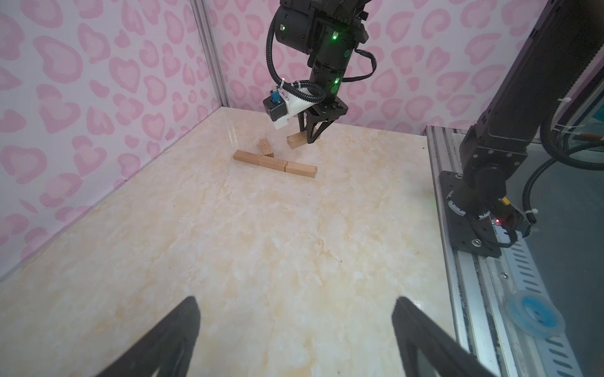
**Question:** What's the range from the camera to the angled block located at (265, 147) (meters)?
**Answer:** 0.583 m

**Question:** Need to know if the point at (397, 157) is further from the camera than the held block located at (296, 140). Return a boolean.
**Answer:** true

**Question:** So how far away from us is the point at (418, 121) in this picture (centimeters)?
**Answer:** 65.8 cm

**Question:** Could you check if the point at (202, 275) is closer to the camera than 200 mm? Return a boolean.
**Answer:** false

